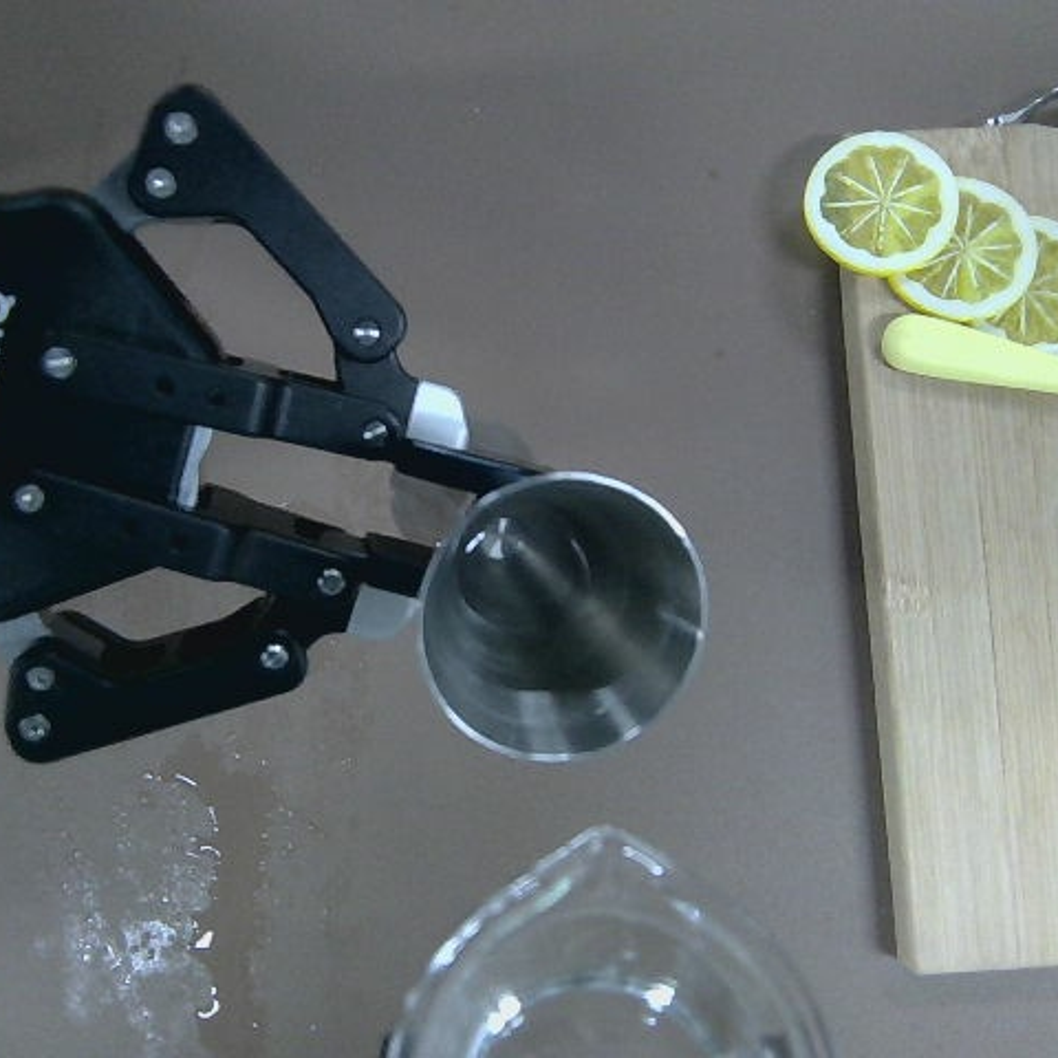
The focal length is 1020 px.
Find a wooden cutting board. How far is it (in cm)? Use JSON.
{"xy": [1037, 596], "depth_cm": 39.5}
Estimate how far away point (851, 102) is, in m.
0.425
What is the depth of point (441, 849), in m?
0.402
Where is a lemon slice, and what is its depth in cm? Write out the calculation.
Location: (880, 192)
Edges: (803, 203), (955, 203)
Apparent span = 955 - 803 = 152 px
Physical span ≈ 5.7 cm
Distance = focal length · physical span / apparent span = 1020 · 5.7 / 152 = 38.2 cm
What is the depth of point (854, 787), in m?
0.405
